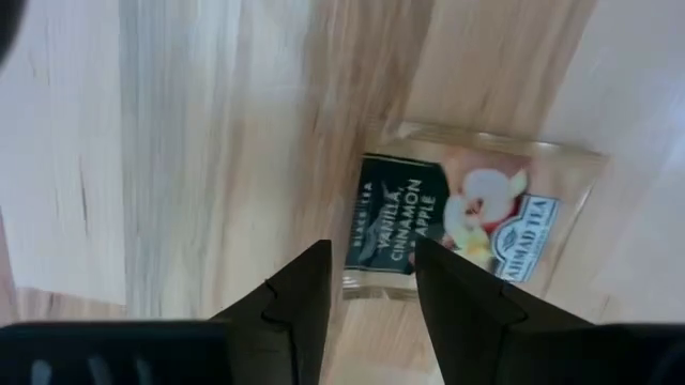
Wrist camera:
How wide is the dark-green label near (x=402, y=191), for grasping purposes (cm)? 3.0 centimetres
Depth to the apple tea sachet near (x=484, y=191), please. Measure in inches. 4.5 inches
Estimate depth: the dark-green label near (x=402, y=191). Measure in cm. 11.3 centimetres
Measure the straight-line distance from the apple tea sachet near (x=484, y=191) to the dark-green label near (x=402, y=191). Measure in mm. 27 millimetres
